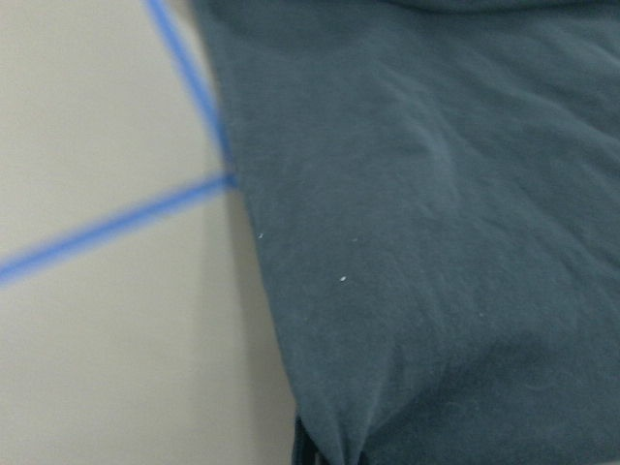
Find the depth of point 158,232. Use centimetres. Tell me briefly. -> That's 23.6 cm.
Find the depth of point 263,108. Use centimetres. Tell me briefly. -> That's 26.1 cm.
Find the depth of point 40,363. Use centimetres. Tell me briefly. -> That's 21.3 cm.
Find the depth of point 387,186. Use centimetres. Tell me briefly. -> That's 23.9 cm.
